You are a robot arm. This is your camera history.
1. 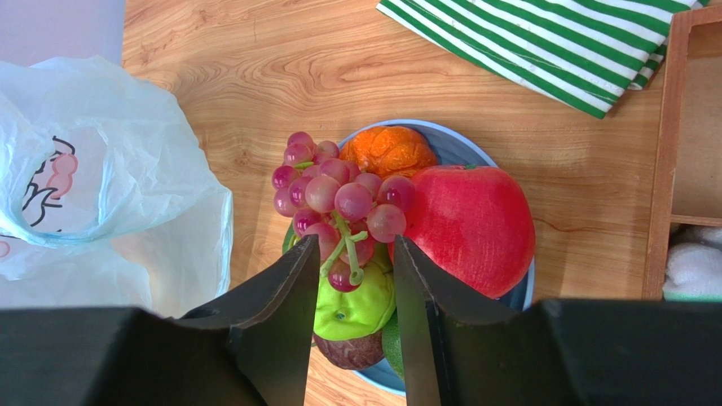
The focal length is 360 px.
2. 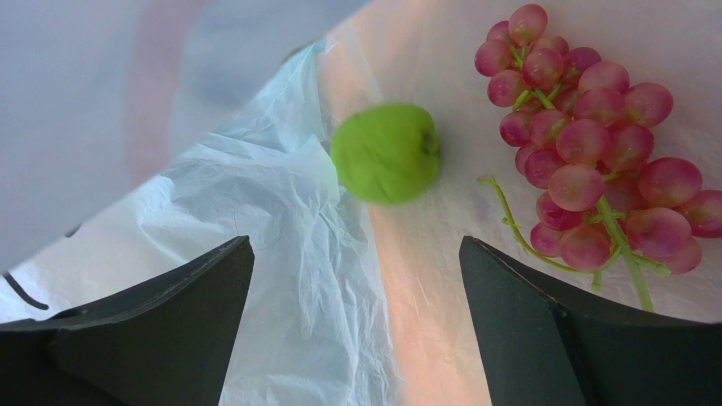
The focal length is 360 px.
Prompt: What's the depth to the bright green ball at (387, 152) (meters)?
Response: 0.226 m.

